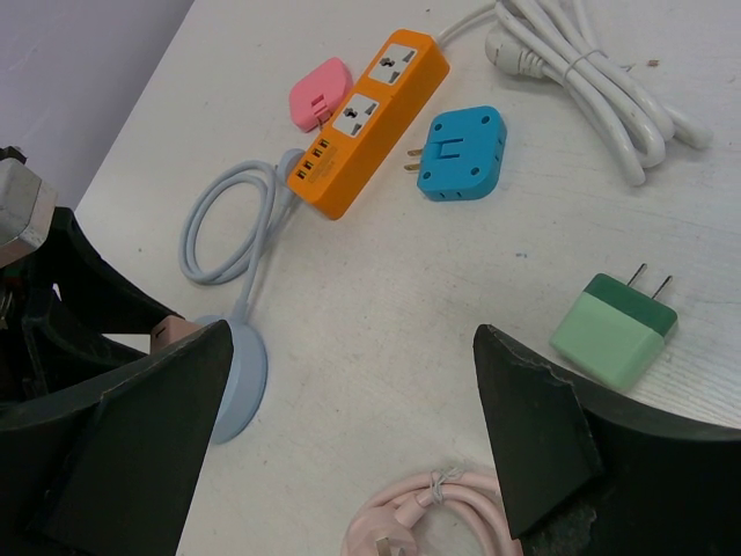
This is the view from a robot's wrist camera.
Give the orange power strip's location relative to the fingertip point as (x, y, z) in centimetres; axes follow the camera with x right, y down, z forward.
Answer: (3.5, -18.0, 19.5)
